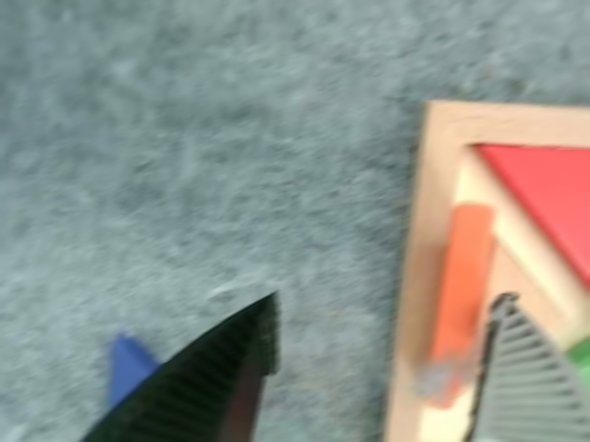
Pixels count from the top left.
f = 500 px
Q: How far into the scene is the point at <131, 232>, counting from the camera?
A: 14.1 cm
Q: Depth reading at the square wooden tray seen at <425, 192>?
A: 12.8 cm
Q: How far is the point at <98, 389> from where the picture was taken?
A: 15.8 cm
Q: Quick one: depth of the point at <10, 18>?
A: 12.6 cm
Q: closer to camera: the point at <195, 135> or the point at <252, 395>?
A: the point at <252, 395>
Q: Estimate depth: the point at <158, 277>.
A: 14.5 cm
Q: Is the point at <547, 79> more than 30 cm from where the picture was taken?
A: no
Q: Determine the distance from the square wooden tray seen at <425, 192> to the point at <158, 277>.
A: 7.9 cm
